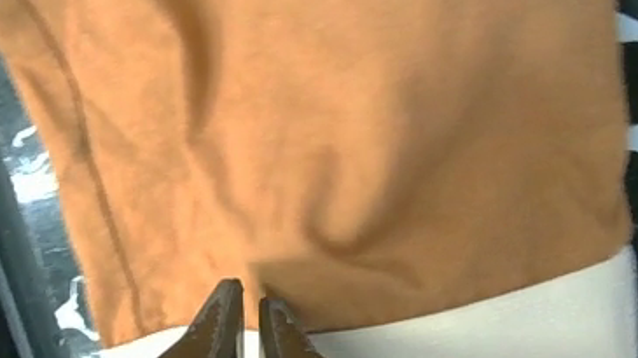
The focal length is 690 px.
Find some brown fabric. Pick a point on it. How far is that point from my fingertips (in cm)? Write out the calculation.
Where the fingertips would meet: at (243, 309), depth: about 14.9 cm
Brown fabric: at (301, 28), depth: about 14.7 cm
Ahead = object depth - fingertip depth = 14.7 - 14.9 = -0.2 cm
Right of the fingertips: about 1.2 cm
Down from the fingertips: about -6.1 cm
Straight-line distance = sqrt(ahead^2 + right^2 + down^2) = sqrt((-0.2)^2 + 1.2^2 + (-6.1)^2) = 6.2 cm
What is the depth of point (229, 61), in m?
0.17
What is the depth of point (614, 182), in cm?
14.2
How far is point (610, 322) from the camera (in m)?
0.15
